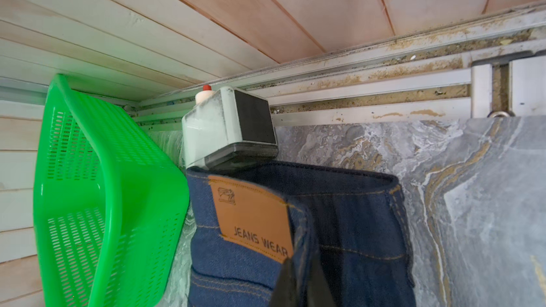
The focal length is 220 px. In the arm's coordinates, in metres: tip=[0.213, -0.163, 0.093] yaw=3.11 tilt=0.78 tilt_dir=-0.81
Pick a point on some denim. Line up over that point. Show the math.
Denim: at (339, 224)
Where the gripper would land: (352, 233)
Gap right in the image ≈ -0.010 m
Gap up in the image ≈ 0.004 m
Image right, in the arm's axes = (cos(yaw), sin(yaw)) = (cos(3.11), sin(3.11)) = (-1.000, 0.032)
Image up, in the arm's axes = (-sin(yaw), cos(yaw)) = (-0.032, -1.000)
Move = gap right · image right + gap up · image up = -0.010 · (-1.000, 0.032) + 0.004 · (-0.032, -1.000) = (0.010, -0.004) m
Goal = tip + move = (0.213, -0.163) + (0.010, -0.004) = (0.223, -0.167) m
Length of the move = √(0.010² + (-0.004)²) = 0.011 m
Lined up before moving (within 0.02 m)? 0.011 < 0.02, so yes
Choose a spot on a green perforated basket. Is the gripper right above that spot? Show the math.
Green perforated basket: at (111, 201)
Where the gripper would land: (352, 233)
Gap right in the image ≈ -0.194 m
Gap up in the image ≈ 0.008 m
Image right, in the arm's axes = (cos(yaw), sin(yaw)) = (cos(3.11), sin(3.11)) = (-1.000, 0.032)
Image up, in the arm's axes = (-sin(yaw), cos(yaw)) = (-0.032, -1.000)
Move = gap right · image right + gap up · image up = -0.194 · (-1.000, 0.032) + 0.008 · (-0.032, -1.000) = (0.194, -0.014) m
Goal = tip + move = (0.213, -0.163) + (0.194, -0.014) = (0.407, -0.177) m
Length of the move = √(0.194² + (-0.014)²) = 0.195 m
Lined up (within 0.02 m)? 0.195 ≥ 0.02, so no
